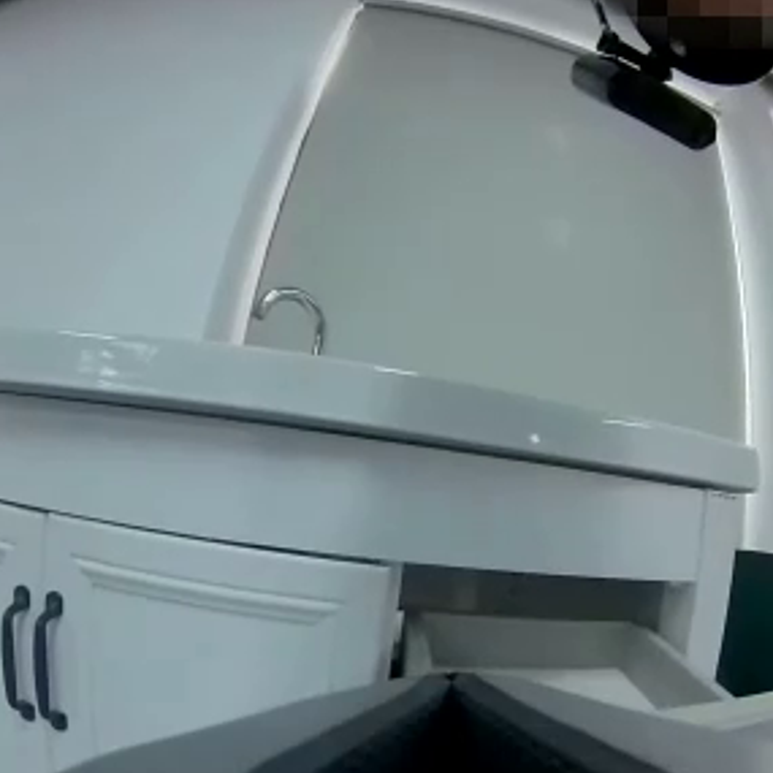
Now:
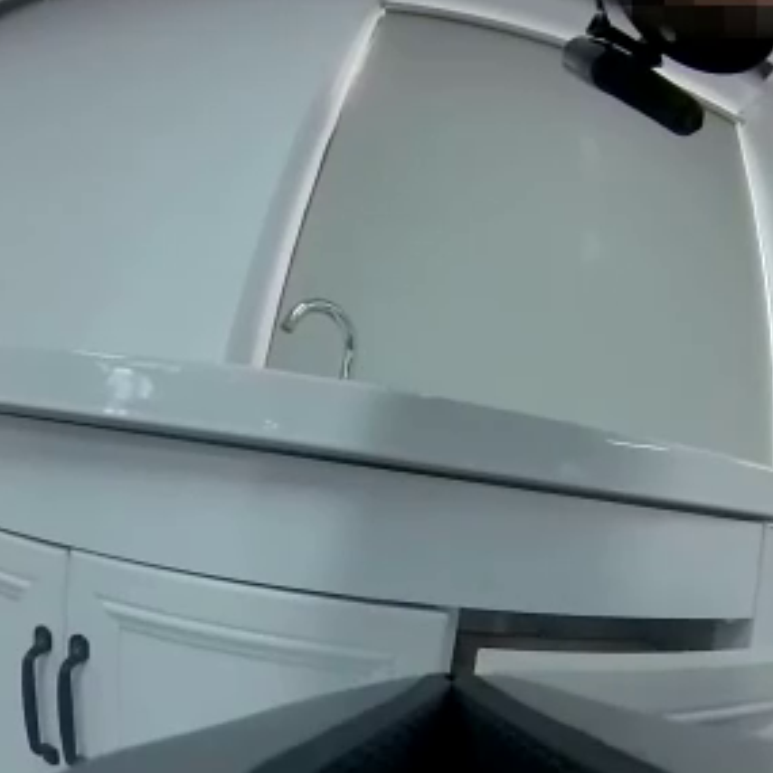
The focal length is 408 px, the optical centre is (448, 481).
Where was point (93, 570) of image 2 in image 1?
[70, 532]
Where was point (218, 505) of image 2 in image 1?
[191, 470]
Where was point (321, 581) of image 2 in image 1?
[289, 539]
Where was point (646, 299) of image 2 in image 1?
[618, 287]
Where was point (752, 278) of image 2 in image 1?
[724, 266]
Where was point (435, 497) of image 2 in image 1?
[391, 460]
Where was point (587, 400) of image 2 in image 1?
[558, 384]
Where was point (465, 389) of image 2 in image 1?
[438, 374]
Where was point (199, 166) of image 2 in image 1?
[177, 157]
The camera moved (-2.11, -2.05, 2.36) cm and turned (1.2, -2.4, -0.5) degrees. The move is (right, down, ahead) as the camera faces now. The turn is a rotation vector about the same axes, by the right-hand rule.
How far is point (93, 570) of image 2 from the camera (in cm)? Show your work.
Match in image 1: (70, 532)
Lens distortion: too large to triangulate
Depth ≈ 23.9 cm
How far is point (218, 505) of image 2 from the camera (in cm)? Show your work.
Match in image 1: (191, 470)
Lens distortion: too large to triangulate
Depth ≈ 25.8 cm
